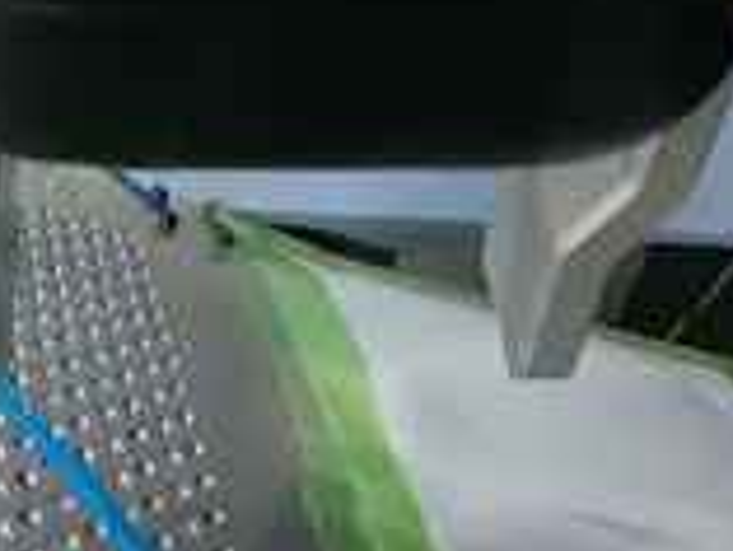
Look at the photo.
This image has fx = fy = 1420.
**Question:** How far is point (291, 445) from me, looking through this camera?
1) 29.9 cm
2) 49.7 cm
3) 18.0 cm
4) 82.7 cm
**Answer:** 2

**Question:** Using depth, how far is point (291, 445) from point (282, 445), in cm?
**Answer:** 0.4 cm

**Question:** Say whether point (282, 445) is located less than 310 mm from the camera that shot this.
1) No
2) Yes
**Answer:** 1

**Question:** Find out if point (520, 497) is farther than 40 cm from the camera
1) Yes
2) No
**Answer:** 1

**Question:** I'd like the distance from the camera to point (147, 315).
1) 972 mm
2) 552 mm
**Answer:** 2

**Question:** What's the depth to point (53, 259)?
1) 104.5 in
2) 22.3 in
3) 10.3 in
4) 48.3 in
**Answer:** 2

